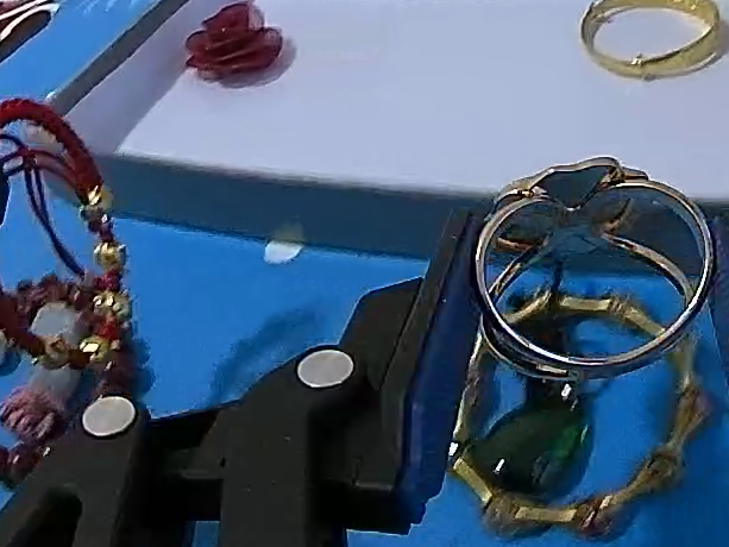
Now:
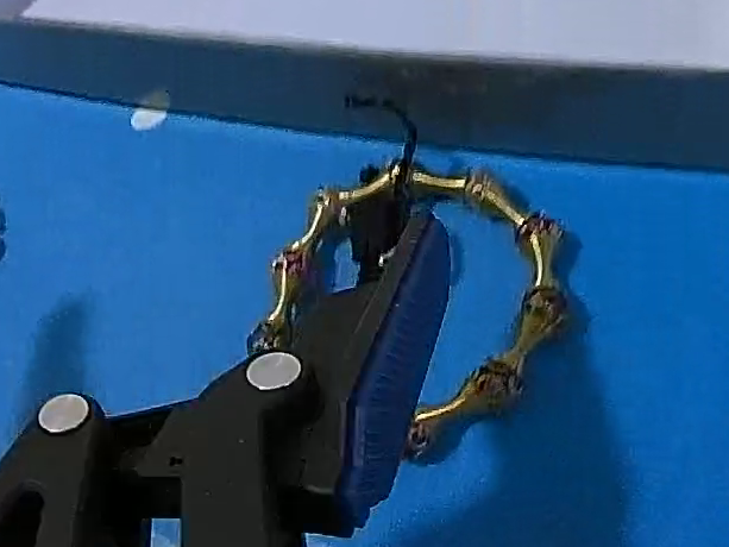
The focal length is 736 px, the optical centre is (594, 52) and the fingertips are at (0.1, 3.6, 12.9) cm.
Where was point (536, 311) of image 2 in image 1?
[687, 407]
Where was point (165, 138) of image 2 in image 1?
[303, 270]
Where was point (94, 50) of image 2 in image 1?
[215, 187]
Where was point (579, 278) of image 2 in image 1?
[716, 378]
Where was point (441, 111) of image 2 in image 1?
[572, 240]
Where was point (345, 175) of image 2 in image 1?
[495, 302]
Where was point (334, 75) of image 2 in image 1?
[471, 213]
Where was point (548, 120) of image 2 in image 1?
[669, 243]
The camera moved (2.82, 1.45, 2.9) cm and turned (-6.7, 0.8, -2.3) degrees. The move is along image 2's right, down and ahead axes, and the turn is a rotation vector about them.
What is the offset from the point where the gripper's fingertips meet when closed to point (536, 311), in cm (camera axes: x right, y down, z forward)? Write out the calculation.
In image 1: (687, 407)
Lens distortion: too large to triangulate
Depth ~ 13.9 cm
Right of the camera ~ -1.2 cm
Down from the camera ~ 5.1 cm
Offset = (right, down, depth) - fingertips = (-1.2, 5.1, 13.9) - (0.1, 3.6, 12.9) = (-1.3, 1.5, 1.0) cm
Between the fingers? maybe
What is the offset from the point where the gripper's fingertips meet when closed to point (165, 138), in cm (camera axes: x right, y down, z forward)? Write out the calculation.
In image 1: (303, 270)
Lens distortion: too large to triangulate
Depth ~ 18.2 cm
Right of the camera ~ -12.2 cm
Down from the camera ~ 2.4 cm
Offset = (right, down, depth) - fingertips = (-12.2, 2.4, 18.2) - (0.1, 3.6, 12.9) = (-12.3, -1.2, 5.3) cm
Between the fingers? no
